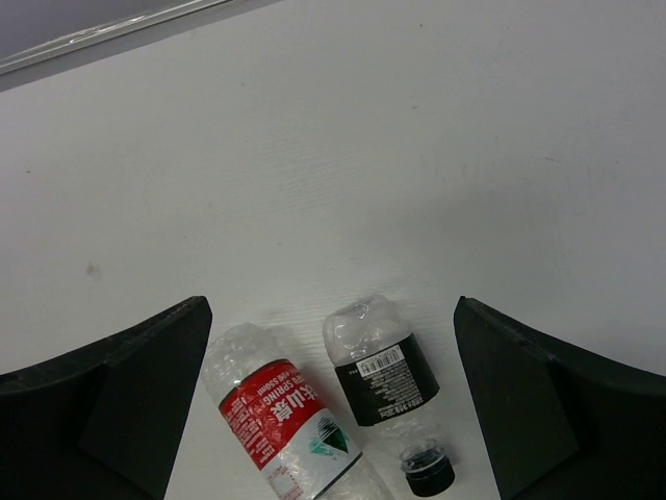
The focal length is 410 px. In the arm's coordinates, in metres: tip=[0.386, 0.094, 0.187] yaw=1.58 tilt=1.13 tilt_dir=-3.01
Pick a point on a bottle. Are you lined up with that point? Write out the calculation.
Bottle: pixel (306, 457)
Spot straight below the gripper: (380, 328)
Offset right in the picture ≈ -0.049 m
Offset up in the picture ≈ -0.081 m
Picture right, in the arm's axes = (cos(yaw), sin(yaw)) = (cos(1.58), sin(1.58)) = (-0.009, 1.000)
Picture up, in the arm's axes = (-sin(yaw), cos(yaw)) = (-1.000, -0.009)
Move = offset right × picture right + offset up × picture up = -0.049 × (-0.009, 1.000) + (-0.081) × (-1.000, -0.009) = (0.081, -0.048) m
Goal = tip + move = (0.386, 0.094) + (0.081, -0.048) = (0.467, 0.046) m
Length of the move = √(0.081² + (-0.048)²) = 0.094 m
Lined up (within 0.02 m)? 0.094 ≥ 0.02, so no
